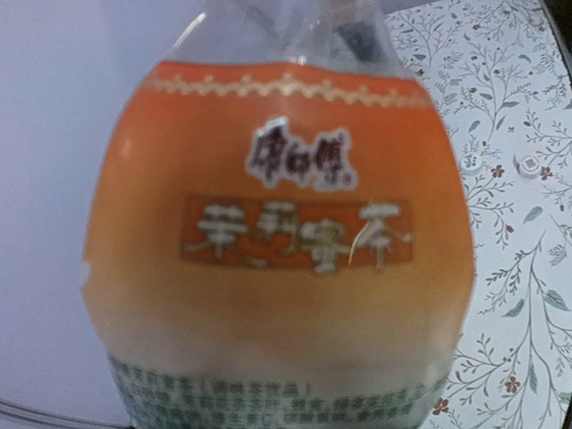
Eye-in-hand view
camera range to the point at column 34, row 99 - 0.428m
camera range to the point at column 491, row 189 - 0.307m
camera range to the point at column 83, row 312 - 0.510m
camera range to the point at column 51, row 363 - 0.448m
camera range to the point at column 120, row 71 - 0.550m
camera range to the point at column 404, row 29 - 0.546m
